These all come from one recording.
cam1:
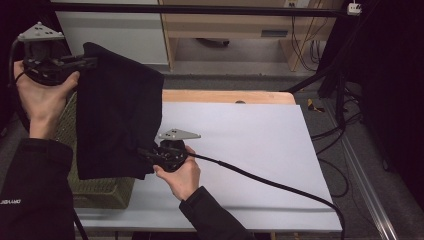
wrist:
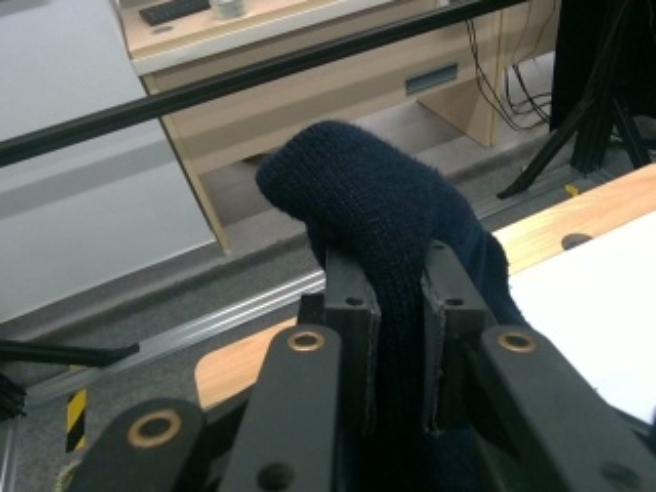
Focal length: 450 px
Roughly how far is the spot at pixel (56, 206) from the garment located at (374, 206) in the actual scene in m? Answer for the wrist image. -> 1.5
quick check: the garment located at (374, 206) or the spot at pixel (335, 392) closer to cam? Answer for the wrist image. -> spot at pixel (335, 392)
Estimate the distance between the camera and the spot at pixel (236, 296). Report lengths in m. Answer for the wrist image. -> 1.5
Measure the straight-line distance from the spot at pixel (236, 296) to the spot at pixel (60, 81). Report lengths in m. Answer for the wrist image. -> 0.8
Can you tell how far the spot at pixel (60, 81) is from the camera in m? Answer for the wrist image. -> 1.1
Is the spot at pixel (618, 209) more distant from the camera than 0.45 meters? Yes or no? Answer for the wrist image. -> yes
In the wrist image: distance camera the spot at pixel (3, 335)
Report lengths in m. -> 1.5
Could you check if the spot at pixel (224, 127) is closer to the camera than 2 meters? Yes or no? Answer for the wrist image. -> yes
